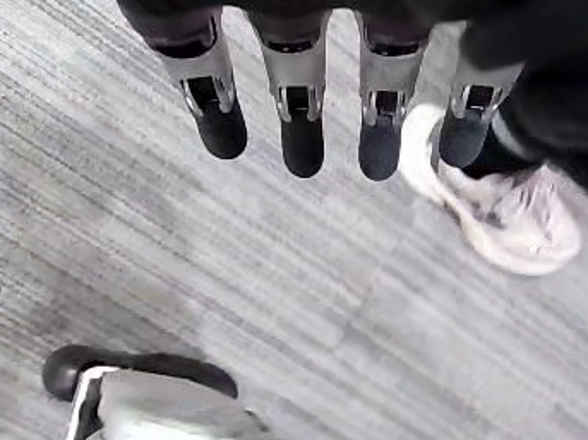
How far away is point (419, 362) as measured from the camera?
0.613 m

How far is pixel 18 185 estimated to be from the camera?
1.821 feet

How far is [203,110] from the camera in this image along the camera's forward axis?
0.514 feet

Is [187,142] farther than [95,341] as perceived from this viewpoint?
Yes

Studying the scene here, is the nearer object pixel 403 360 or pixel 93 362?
pixel 93 362

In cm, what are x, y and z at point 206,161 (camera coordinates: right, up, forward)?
(-9.2, 6.1, 59.5)

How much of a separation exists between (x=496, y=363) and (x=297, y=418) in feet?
0.879

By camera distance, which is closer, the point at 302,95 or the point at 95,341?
the point at 302,95

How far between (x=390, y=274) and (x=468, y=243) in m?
0.116

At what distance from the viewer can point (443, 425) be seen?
0.607 meters

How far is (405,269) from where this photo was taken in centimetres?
62.6

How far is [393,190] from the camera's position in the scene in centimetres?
63.6

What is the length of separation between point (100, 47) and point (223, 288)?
27.4 centimetres

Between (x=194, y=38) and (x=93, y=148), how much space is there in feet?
1.599

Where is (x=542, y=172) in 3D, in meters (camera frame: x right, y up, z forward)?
(0.333, 0.065, 0.676)

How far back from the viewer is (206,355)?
56.6 cm

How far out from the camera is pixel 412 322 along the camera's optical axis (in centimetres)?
61.8

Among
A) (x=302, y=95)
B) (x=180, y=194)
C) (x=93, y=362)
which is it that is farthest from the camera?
(x=180, y=194)

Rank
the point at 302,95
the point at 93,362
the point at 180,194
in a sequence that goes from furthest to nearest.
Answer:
1. the point at 180,194
2. the point at 93,362
3. the point at 302,95

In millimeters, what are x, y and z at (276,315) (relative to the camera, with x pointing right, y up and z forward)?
(-19, -109, 588)

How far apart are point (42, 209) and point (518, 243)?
21.71 inches

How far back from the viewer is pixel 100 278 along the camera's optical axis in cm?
55.7

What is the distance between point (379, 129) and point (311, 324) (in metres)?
0.441
